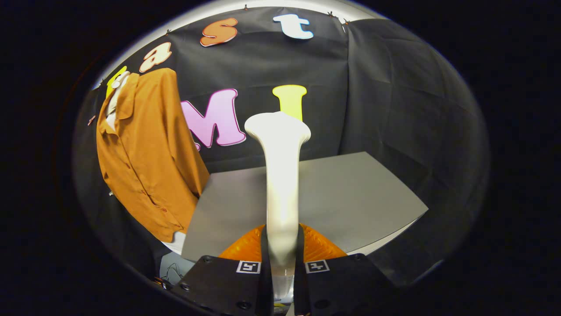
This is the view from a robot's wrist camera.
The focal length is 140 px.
Q: The flat table at column 350, row 197 — depth? A rough figure will do. Write numbers in words.
A: twenty-nine centimetres
Q: Tell me the distance between the camera and the dark cloth wall at column 394, row 109. A rough figure will do. Write numbers in words.
A: forty-nine centimetres
Q: How far from the camera would you say point column 192, row 197 is? A rough figure will do. Write numbers in words.
A: thirty centimetres
